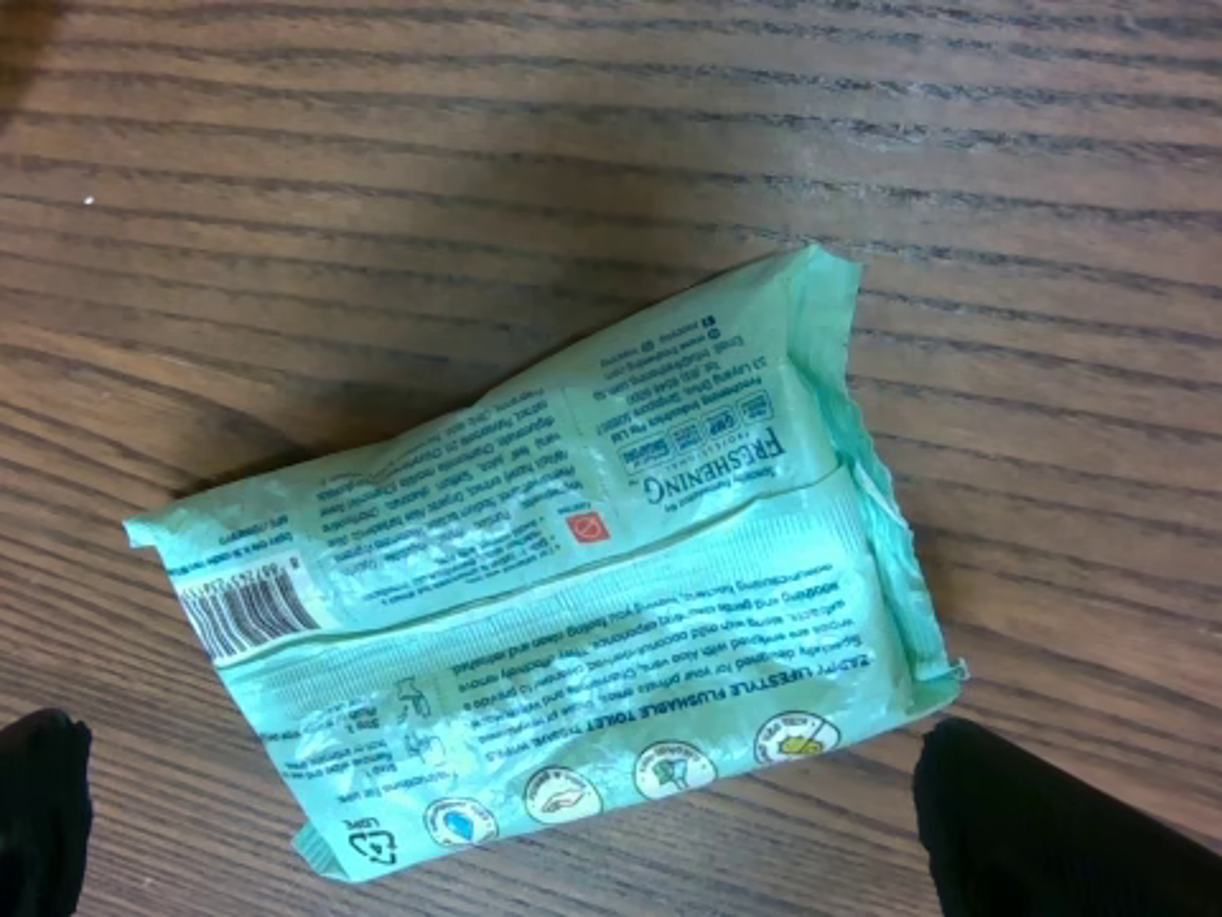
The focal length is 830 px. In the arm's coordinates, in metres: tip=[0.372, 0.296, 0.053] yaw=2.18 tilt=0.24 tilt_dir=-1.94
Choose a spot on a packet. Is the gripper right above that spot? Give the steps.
Packet: at (556, 610)
Where the gripper would land: (551, 632)
Error right in the picture ≈ 0.000 m
Error up in the picture ≈ 0.004 m
Picture right, in the arm's axes = (cos(yaw), sin(yaw)) = (cos(2.18), sin(2.18)) = (-0.572, 0.820)
Picture up, in the arm's axes = (-sin(yaw), cos(yaw)) = (-0.820, -0.572)
Move = error right · picture right + error up · picture up = 0.000 · (-0.572, 0.820) + 0.004 · (-0.820, -0.572) = (-0.003, -0.002) m
Target = tip + move = (0.372, 0.296) + (-0.003, -0.002) = (0.369, 0.294) m
Distance to move = √((-0.003)² + (-0.002)²) = 0.004 m
Lined up (within 0.02 m)? 0.004 < 0.02, so yes
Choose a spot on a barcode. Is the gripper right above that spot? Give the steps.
Barcode: at (243, 610)
Where the gripper would land: (551, 632)
Error right in the picture ≈ -0.052 m
Error up in the picture ≈ -0.001 m
Picture right, in the arm's axes = (cos(yaw), sin(yaw)) = (cos(2.18), sin(2.18)) = (-0.572, 0.820)
Picture up, in the arm's axes = (-sin(yaw), cos(yaw)) = (-0.820, -0.572)
Move = error right · picture right + error up · picture up = -0.052 · (-0.572, 0.820) + (-0.001) · (-0.820, -0.572) = (0.031, -0.042) m
Target = tip + move = (0.372, 0.296) + (0.031, -0.042) = (0.403, 0.254) m
Distance to move = √(0.031² + (-0.042)²) = 0.052 m
Lined up (within 0.02 m)? 0.052 ≥ 0.02, so no
